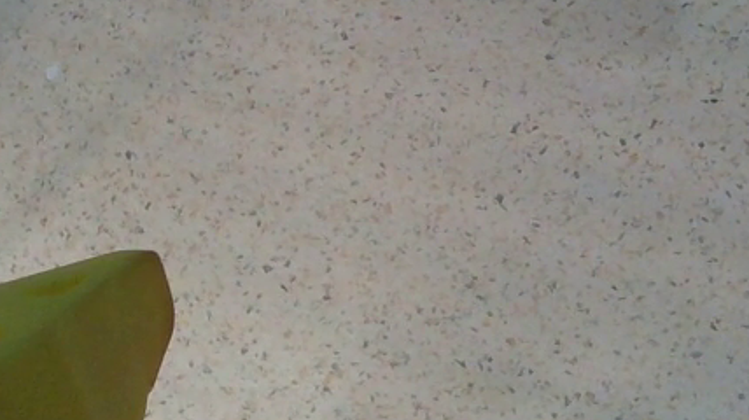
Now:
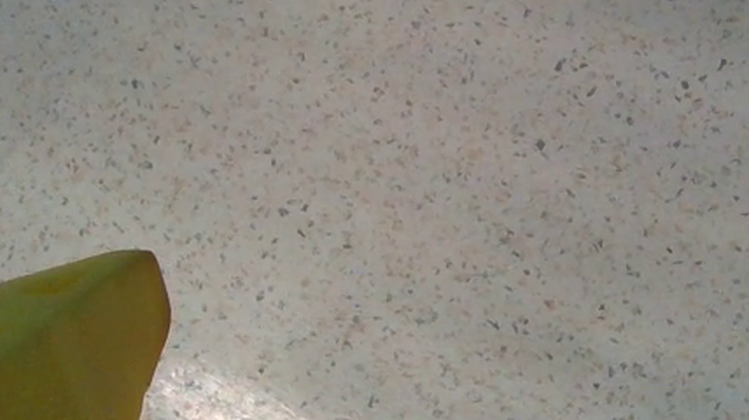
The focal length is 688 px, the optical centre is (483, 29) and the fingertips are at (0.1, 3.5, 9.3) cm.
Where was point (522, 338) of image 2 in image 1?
[487, 375]
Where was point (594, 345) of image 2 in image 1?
[551, 377]
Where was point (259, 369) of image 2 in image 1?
out of view
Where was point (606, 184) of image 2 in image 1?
[558, 231]
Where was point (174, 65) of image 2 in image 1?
[166, 137]
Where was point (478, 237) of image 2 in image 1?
[446, 283]
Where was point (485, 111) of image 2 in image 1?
[450, 170]
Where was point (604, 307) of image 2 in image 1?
[559, 341]
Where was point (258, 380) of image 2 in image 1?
out of view
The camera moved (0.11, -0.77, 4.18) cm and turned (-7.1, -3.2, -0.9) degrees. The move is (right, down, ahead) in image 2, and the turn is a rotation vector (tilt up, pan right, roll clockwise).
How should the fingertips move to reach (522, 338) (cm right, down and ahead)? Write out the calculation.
Same point in image 1: (487, 375)
Lens distortion: small
Without the rotation = (487, 375) rotated by (7.1, 3.2, 0.9) degrees = (520, 275)
Disparity in y = 275 - 338 = -63 px
Pixels from centre = 275 - 29 = 246 px
Depth = (focal length * move down - pixels from centre * move ahead) / disparity = (688 * (-0.77) - 246 * 4.18) / (-63) = (-529.76 - 1028.28) / (-63) = -1558.04 / (-63) = 24.7 cm
Right of the camera = (x - centre x) * depth / focal length = (522 - 483) * 24.7 / 688 = 1.4 cm
Down from the camera = (y - centre y) * depth / focal length = (338 - 29) * 24.7 / 688 = 11.1 cm
From the fingertips = (right, down, depth) - fingertips = (1.4, 11.1, 24.7) - (0.1, 3.5, 9.3) = (1.3, 7.6, 15.4) cm
Is that point where the fingertips would close? no
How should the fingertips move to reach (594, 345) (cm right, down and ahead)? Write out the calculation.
Same point in image 1: (551, 377)
Lens distortion: small
Without the rotation = (551, 377) rotated by (7.1, 3.2, 0.9) degrees = (581, 279)
Disparity in y = 279 - 345 = -66 px
Pixels from centre = 279 - 29 = 250 px
Depth = (focal length * move down - pixels from centre * move ahead) / disparity = (688 * (-0.77) - 250 * 4.18) / (-66) = (-529.76 - 1045) / (-66) = -1574.76 / (-66) = 23.9 cm
Right of the camera = (x - centre x) * depth / focal length = (594 - 483) * 23.9 / 688 = 3.9 cm
Down from the camera = (y - centre y) * depth / focal length = (345 - 29) * 23.9 / 688 = 11.0 cm
From the fingertips = (right, down, depth) - fingertips = (3.9, 11.0, 23.9) - (0.1, 3.5, 9.3) = (3.8, 7.5, 14.6) cm
Is that point where the fingertips would close? no
